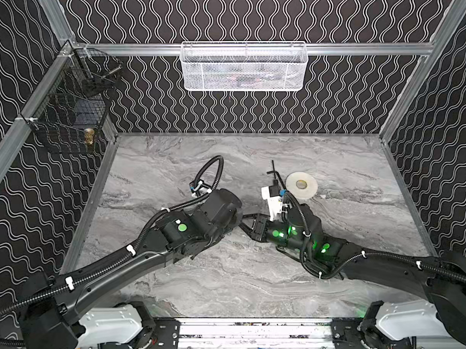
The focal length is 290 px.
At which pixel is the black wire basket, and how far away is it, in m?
(69, 113), 0.951 m
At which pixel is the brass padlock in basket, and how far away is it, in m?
(89, 132), 0.824 m
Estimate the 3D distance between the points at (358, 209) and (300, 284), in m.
0.348
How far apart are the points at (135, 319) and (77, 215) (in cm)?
53.9
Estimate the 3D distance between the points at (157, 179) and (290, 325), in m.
0.663
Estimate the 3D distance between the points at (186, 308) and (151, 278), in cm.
13.6
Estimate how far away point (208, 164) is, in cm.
63.7
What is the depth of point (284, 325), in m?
0.785
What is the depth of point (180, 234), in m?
0.510
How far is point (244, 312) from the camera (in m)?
0.801
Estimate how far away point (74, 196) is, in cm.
97.8
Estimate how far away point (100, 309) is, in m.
0.560
